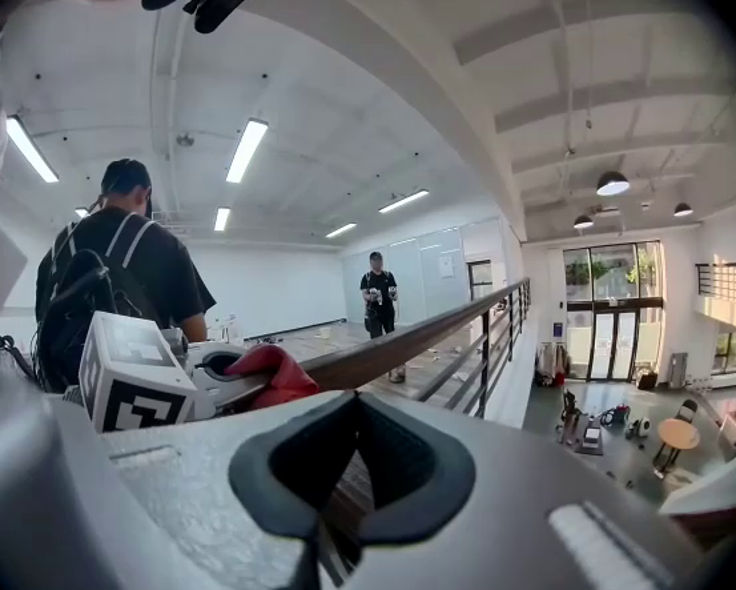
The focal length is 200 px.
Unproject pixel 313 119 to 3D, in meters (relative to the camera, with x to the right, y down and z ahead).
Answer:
(-0.774, -2.588, 2.338)

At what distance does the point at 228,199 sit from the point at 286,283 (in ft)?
9.52

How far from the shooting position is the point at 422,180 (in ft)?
13.93

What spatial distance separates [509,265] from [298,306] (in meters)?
5.78

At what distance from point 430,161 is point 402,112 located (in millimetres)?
1436

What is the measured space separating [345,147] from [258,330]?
16.863 feet

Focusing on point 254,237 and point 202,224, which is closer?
point 202,224

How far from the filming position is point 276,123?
2.24 m

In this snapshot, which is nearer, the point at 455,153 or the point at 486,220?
the point at 455,153

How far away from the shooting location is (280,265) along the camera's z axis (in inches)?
227.72

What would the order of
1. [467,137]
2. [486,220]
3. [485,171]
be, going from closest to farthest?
[467,137]
[485,171]
[486,220]

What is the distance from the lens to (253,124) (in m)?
1.37

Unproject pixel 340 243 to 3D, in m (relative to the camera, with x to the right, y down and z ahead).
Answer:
(-0.940, -1.768, 6.661)

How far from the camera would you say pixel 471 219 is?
13.732 ft

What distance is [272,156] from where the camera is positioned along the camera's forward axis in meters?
2.95

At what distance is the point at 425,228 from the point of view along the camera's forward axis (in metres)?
4.94

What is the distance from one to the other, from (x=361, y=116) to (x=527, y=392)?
13.374 feet

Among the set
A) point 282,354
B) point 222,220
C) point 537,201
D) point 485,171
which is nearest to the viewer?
point 282,354

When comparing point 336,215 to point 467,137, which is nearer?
point 467,137

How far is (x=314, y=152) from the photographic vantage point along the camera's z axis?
3.11m

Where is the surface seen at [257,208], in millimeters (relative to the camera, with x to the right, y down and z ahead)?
(-2891, -2294, 4634)

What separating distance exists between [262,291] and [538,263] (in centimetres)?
862.2

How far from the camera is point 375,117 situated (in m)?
2.49
